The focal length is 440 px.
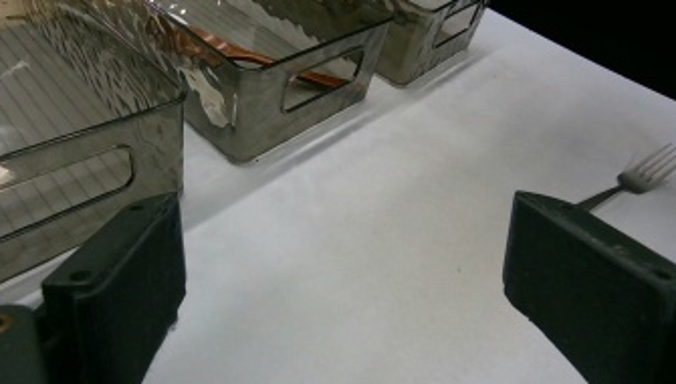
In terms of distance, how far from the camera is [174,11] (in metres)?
0.415

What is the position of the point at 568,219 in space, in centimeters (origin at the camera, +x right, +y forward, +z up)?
(4.2, 8.3, -0.5)

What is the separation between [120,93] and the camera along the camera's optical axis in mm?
272

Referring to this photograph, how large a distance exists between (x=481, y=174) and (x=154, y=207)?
0.303 metres

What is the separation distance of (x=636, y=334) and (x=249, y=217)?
22.3cm

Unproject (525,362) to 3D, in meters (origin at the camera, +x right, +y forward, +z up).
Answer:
(0.103, 0.248, -0.094)

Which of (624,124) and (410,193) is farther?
(624,124)

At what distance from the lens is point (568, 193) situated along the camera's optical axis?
0.361 metres

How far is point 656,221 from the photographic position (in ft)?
1.194

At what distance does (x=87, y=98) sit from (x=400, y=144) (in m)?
0.238

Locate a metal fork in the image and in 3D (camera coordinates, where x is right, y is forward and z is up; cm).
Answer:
(636,174), at (25.9, 39.5, 1.5)

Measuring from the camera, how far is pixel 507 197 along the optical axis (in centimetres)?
34.1

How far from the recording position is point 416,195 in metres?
0.318

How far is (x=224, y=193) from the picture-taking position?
277mm

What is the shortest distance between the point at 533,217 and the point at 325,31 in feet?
1.103

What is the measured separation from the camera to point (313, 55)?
27.6 centimetres

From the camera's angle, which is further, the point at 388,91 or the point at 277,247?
the point at 388,91

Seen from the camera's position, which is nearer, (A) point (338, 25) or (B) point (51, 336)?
(B) point (51, 336)
